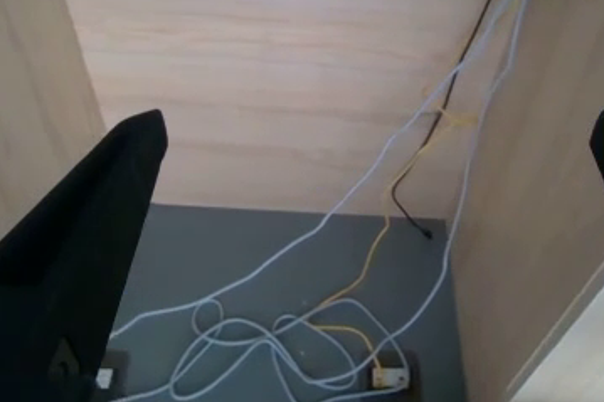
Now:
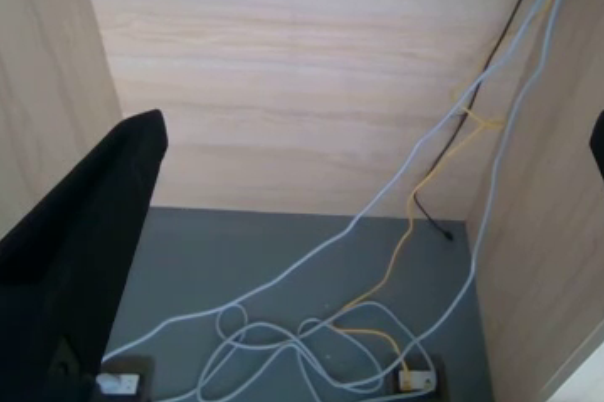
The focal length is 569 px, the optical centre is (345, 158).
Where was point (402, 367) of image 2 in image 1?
[375, 364]
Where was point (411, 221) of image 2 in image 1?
[387, 218]
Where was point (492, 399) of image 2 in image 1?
[465, 396]
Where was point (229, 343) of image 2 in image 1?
[204, 339]
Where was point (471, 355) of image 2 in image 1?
[446, 353]
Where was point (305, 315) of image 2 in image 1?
[281, 311]
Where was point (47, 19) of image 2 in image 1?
[16, 14]
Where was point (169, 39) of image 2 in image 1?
[142, 35]
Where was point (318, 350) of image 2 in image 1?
[293, 347]
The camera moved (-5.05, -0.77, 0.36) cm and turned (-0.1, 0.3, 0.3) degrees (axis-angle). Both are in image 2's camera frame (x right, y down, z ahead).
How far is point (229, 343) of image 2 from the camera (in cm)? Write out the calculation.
Match in image 1: (204, 339)
Lens distortion: small
Without the rotation = (204, 339) rotated by (0.1, -0.3, -0.3) degrees = (202, 339)
Disparity in x = 202 - 229 = -27 px
Pixels from centre = 202 - 345 = -143 px
Depth = (focal length · move right - pixels from centre · move ahead) / disparity = (569 · (-5.05) - (-143) · 0.36) / (-27) = (-2873.45 - (-51.48)) / (-27) = -2821.97 / (-27) = 104.5 cm
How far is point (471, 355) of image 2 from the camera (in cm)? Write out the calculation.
Match in image 1: (446, 353)
Lens distortion: small
Without the rotation = (446, 353) rotated by (0.1, -0.3, -0.3) degrees = (444, 351)
Disparity in x = 444 - 471 = -27 px
Pixels from centre = 444 - 345 = 99 px
Depth = (focal length · move right - pixels from centre · move ahead) / disparity = (569 · (-5.05) - 99 · 0.36) / (-27) = (-2873.45 - 35.64) / (-27) = -2909.09 / (-27) = 107.7 cm
